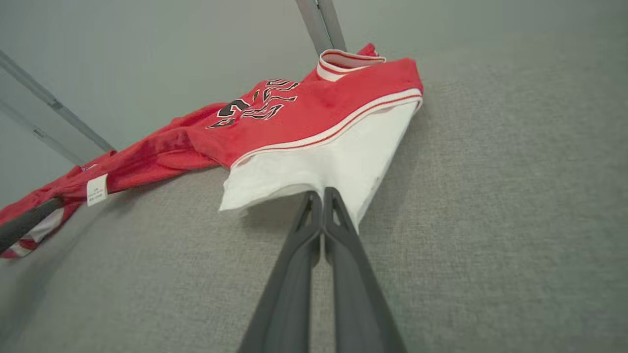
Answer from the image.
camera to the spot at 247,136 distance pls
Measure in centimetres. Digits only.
22.8
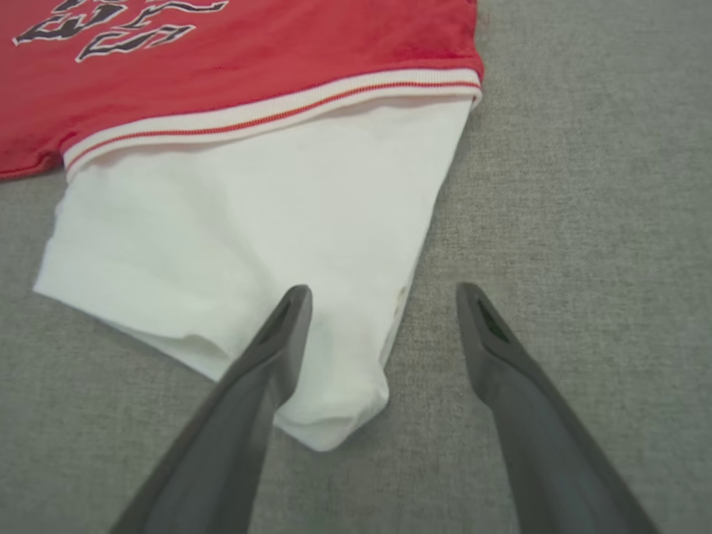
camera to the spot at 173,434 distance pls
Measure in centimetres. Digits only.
10.6
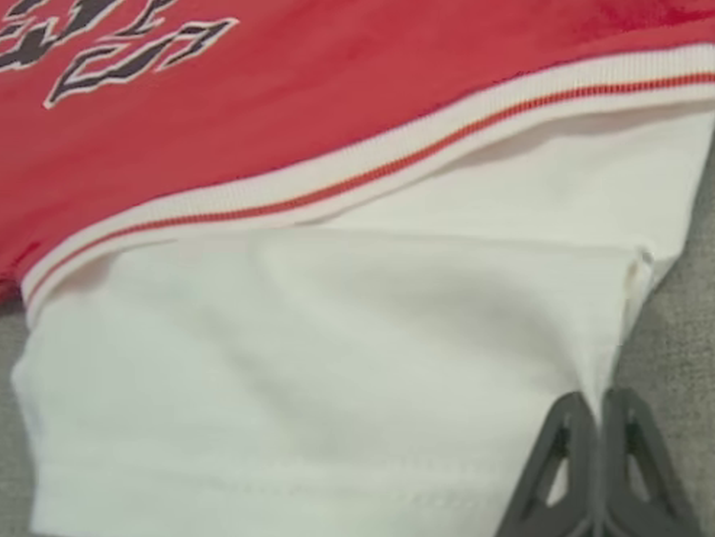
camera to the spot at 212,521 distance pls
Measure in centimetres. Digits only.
13.7
